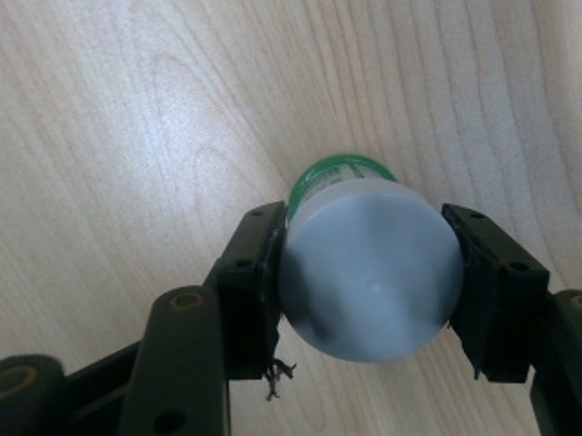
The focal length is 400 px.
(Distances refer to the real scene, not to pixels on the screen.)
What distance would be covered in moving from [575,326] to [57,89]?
0.144 m

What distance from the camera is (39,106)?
0.127m

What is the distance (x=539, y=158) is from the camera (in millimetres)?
130

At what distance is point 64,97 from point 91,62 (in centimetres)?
1.4

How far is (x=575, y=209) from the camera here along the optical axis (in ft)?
0.446

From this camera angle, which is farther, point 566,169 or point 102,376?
point 566,169

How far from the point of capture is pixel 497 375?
0.239ft

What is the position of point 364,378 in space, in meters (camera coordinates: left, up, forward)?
(-0.030, -0.066, 0.159)

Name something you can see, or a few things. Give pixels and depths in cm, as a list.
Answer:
- bottle [366, 273]: 7.1 cm

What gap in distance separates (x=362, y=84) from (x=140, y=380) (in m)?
0.103

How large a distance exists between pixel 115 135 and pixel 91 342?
0.259ft

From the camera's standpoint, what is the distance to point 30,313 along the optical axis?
0.149 meters

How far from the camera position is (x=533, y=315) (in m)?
0.068

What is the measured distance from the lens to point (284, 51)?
0.395ft

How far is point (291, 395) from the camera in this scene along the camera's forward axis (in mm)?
162

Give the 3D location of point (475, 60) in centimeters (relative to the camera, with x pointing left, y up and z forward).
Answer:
(-5.8, 5.0, 12.0)

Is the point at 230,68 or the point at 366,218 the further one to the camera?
the point at 230,68
